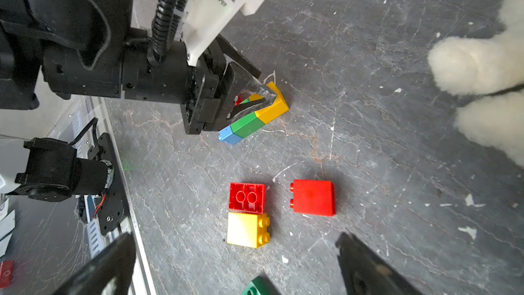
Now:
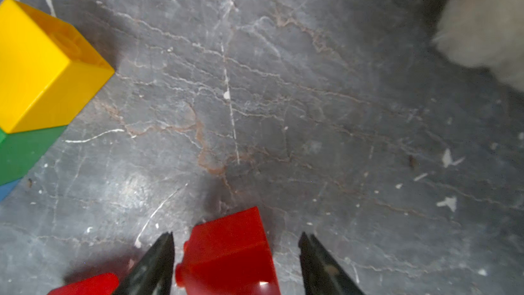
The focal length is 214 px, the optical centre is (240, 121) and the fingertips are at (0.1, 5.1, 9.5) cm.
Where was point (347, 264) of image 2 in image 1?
[381, 240]
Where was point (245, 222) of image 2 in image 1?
[324, 188]
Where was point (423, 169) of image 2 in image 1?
[448, 201]
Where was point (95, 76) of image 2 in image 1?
[283, 108]
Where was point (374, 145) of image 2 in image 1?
[412, 174]
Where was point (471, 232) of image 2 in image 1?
[490, 262]
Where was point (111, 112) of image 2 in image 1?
[282, 123]
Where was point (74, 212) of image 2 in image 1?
[255, 157]
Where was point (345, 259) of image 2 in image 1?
[381, 236]
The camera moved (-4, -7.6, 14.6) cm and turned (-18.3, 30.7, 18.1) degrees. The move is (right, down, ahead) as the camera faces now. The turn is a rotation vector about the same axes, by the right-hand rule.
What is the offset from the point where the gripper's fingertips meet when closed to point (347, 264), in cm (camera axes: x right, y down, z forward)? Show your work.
Same point in image 1: (381, 240)
Lens distortion: small
Without the rotation = (381, 240) rotated by (18.3, -30.7, -18.1) degrees = (258, 128)
Parallax in y = 128 − 264 = -136 px
Pixels from centre = 128 − 121 = 7 px
Depth = (focal length × move down − pixels from centre × move ahead) ÷ parallax = (214 × (-7.6) − 7 × 14.6) ÷ (-136) = (-1626.4 − 102.2) ÷ (-136) = -1728.6 ÷ (-136) = 12.7 cm
Right of the camera ≈ 6.4 cm
Down from the camera ≈ 7.9 cm
From the fingertips = (right, down, depth) − fingertips = (6.4, 7.9, 12.7) − (0.1, 5.1, 9.5) = (6.3, 2.8, 3.2) cm
Between the fingers? no
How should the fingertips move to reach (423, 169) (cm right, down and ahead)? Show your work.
Same point in image 1: (448, 201)
Lens distortion: small
Without the rotation = (448, 201) rotated by (18.3, -30.7, -18.1) degrees = (291, 84)
Parallax in x = 291 − 423 = -132 px
Pixels from centre = 291 − 240 = 51 px
Depth = (focal length × move right − pixels from centre × move ahead) ÷ parallax = (214 × (-4) − 51 × 14.6) ÷ (-132) = (-856 − 744.6) ÷ (-132) = -1600.6 ÷ (-132) = 12.1 cm
Right of the camera ≈ 10.4 cm
Down from the camera ≈ 2.5 cm
From the fingertips = (right, down, depth) − fingertips = (10.4, 2.5, 12.1) − (0.1, 5.1, 9.5) = (10.3, -2.6, 2.6) cm
Between the fingers? no
